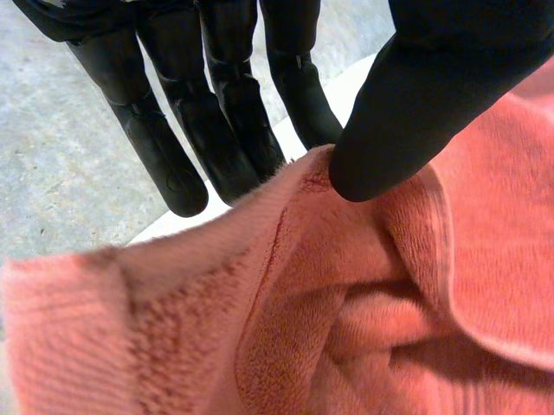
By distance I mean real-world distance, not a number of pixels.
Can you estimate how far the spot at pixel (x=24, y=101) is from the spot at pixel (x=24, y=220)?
Approximately 17 centimeters.
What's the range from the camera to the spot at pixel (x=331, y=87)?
It's roughly 81 centimeters from the lens.
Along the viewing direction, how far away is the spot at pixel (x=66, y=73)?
The spot at pixel (x=66, y=73) sits about 51 centimeters away.
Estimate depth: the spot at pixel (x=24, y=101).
It's 48 centimeters away.
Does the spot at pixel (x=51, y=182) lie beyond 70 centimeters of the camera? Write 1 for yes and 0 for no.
0
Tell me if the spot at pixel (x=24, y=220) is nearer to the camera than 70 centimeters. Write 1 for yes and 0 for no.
1
